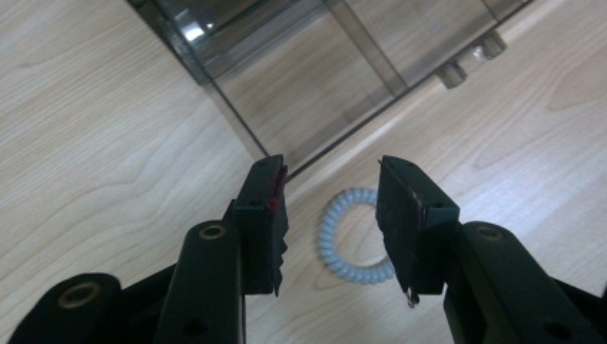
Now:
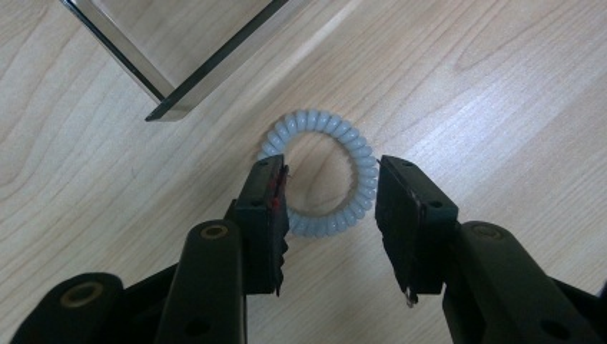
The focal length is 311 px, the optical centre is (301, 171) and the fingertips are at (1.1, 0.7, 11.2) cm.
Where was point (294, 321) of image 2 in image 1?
out of view
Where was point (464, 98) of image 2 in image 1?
[481, 188]
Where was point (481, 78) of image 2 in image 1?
[494, 175]
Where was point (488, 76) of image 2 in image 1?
[500, 174]
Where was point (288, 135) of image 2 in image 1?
[347, 204]
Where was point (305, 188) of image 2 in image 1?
[355, 245]
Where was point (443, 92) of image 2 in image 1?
[464, 183]
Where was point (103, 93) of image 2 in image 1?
[224, 160]
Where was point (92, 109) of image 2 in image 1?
[212, 172]
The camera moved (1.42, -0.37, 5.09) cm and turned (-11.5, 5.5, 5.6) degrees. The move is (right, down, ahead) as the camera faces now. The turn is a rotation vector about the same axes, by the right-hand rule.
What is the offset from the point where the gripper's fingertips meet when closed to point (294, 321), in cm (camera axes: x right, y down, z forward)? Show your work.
In image 1: out of view, so can't triangulate
Estimated depth ~ 13.9 cm
Right of the camera = (x - centre x) * depth / focal length = (294 - 301) * 13.9 / 311 = -0.3 cm
Down from the camera = (y - centre y) * depth / focal length = (321 - 171) * 13.9 / 311 = 6.7 cm
Offset = (right, down, depth) - fingertips = (-0.3, 6.7, 13.9) - (1.1, 0.7, 11.2) = (-1.4, 6.0, 2.7) cm
Would closing now pinch that exact spot? no
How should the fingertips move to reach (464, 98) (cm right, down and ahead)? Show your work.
In image 1: (481, 188)
Lens distortion: small
Without the rotation = (481, 188) rotated by (11.5, -5.5, -5.6) degrees = (443, 110)
Shift in x = 443 - 464 = -21 px
Pixels from centre = 443 - 301 = 142 px
Depth = (focal length * move right - pixels from centre * move ahead) / shift = (311 * 1.42 - 142 * 5.09) / (-21) = (441.62 - 722.78) / (-21) = -281.16 / (-21) = 13.4 cm
Right of the camera = (x - centre x) * depth / focal length = (464 - 301) * 13.4 / 311 = 7.0 cm
Down from the camera = (y - centre y) * depth / focal length = (98 - 171) * 13.4 / 311 = -3.1 cm
Offset = (right, down, depth) - fingertips = (7.0, -3.1, 13.4) - (1.1, 0.7, 11.2) = (5.9, -3.8, 2.2) cm
Would closing now pinch that exact spot? no
